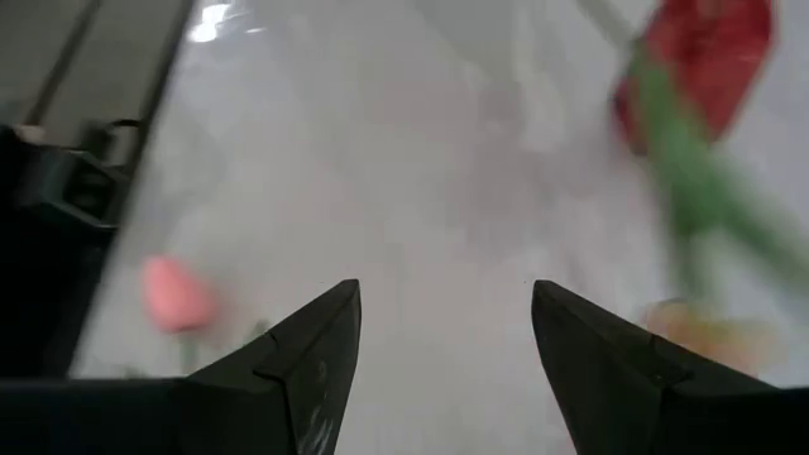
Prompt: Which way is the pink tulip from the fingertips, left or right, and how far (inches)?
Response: 5.4 inches to the left

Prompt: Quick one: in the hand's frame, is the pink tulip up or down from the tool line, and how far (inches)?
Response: 2.5 inches down

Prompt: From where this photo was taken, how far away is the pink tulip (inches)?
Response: 8.9 inches

